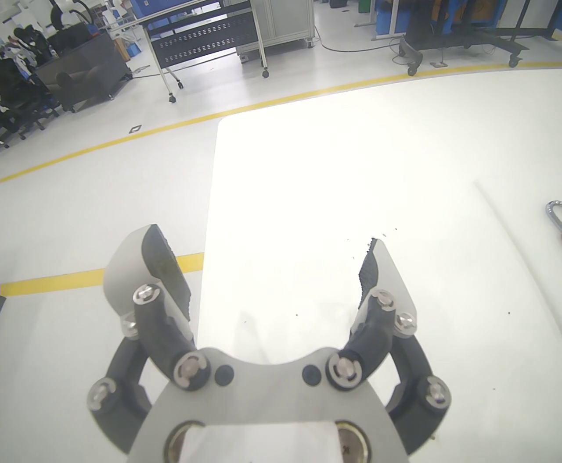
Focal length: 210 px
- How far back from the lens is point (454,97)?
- 0.37m
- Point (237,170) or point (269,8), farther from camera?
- Point (269,8)
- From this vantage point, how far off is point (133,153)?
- 1.89m
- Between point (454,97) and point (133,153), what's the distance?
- 2.28m
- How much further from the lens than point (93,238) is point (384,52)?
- 0.74m
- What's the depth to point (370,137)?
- 0.34m
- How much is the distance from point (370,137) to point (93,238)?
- 1.75m
